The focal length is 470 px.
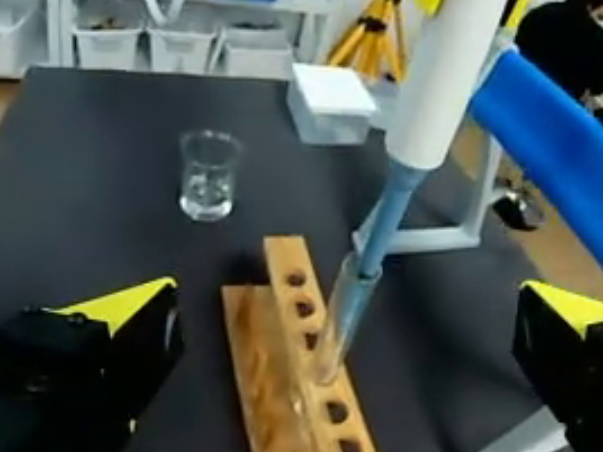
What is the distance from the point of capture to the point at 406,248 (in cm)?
55.0

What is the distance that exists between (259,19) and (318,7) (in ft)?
1.414

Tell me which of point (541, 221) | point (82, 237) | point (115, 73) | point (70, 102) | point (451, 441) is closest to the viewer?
point (451, 441)

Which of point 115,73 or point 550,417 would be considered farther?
point 115,73

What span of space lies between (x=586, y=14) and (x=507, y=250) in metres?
1.270

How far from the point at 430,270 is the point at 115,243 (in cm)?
34.9

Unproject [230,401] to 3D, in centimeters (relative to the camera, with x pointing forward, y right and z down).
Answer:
(38.5, -6.2, 15.2)

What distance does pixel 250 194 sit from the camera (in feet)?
1.899

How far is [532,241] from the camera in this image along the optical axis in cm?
182.9

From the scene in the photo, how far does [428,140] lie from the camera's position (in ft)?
0.559

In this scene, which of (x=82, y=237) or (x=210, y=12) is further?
(x=210, y=12)

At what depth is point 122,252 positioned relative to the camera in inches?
18.63

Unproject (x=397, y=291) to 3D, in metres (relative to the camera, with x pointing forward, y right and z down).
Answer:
(0.507, 0.101, 0.073)

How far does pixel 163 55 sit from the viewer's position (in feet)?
6.191

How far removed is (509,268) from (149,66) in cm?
180.8

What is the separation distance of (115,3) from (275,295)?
200.5 cm

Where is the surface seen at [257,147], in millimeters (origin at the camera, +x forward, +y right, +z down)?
(649, -61, -108)

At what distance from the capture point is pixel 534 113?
34.0 centimetres

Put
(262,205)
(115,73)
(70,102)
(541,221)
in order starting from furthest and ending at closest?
(541,221)
(115,73)
(70,102)
(262,205)

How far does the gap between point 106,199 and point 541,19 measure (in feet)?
5.060

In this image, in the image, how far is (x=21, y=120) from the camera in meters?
0.581

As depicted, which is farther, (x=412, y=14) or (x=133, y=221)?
(x=412, y=14)

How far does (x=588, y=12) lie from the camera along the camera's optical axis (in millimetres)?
1322
